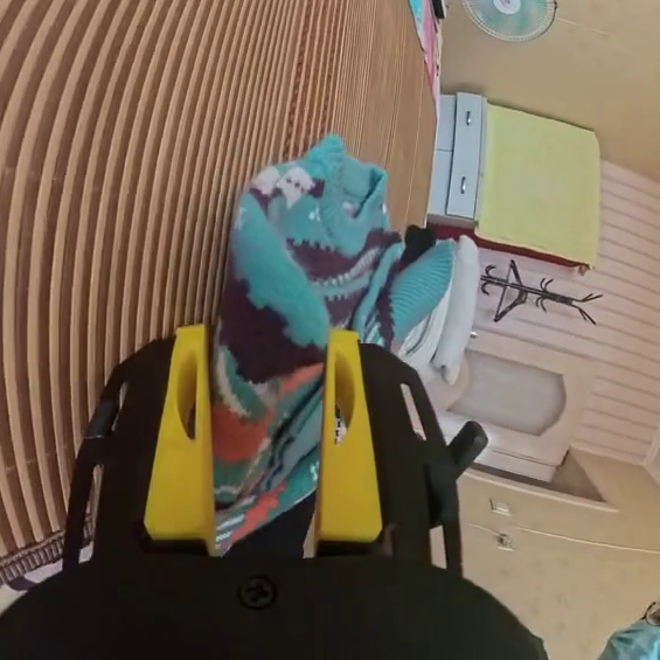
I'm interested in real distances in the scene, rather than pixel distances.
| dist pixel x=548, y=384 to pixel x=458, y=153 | 2.20 metres |
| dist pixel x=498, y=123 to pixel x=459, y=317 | 2.30 metres |
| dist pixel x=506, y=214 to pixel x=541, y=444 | 2.18 metres |
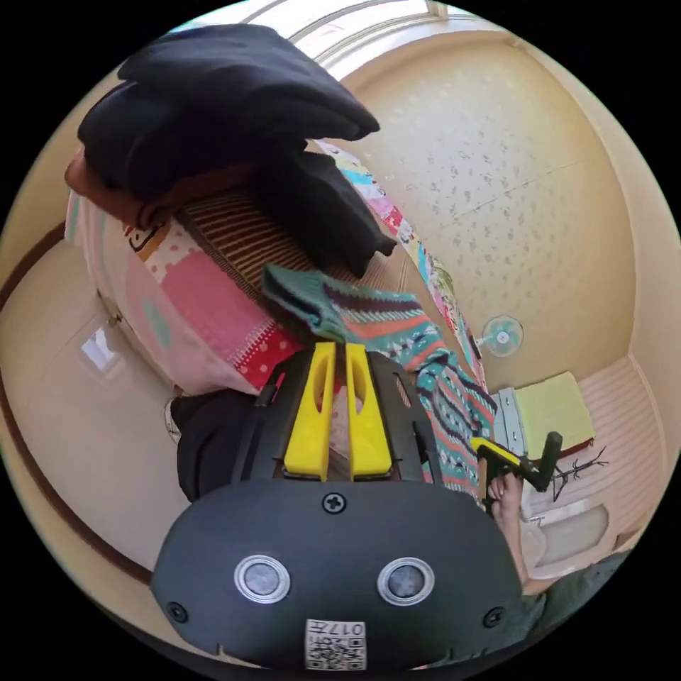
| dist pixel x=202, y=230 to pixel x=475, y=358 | 2.29 metres |
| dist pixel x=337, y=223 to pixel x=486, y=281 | 2.22 metres |
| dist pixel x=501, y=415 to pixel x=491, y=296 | 1.77 metres |
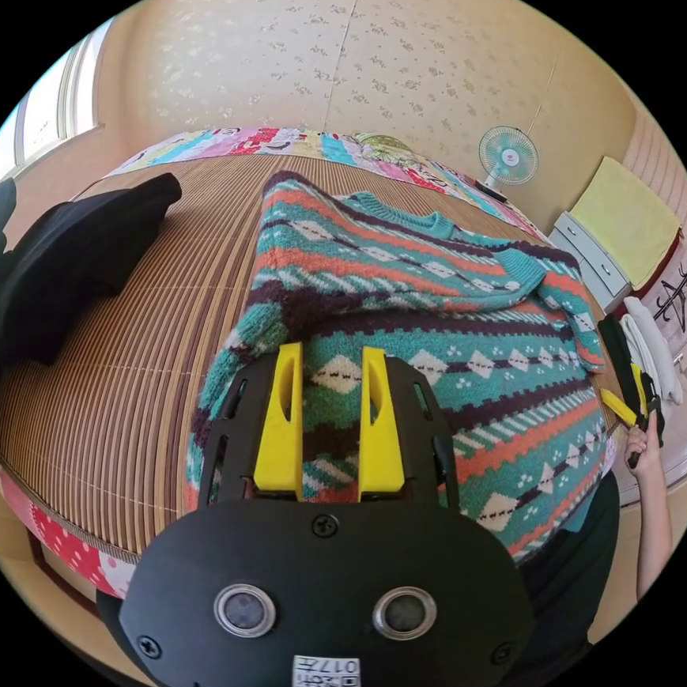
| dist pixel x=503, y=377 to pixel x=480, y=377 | 0.05 metres |
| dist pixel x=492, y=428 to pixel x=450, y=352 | 0.10 metres |
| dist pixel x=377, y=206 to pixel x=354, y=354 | 0.39 metres |
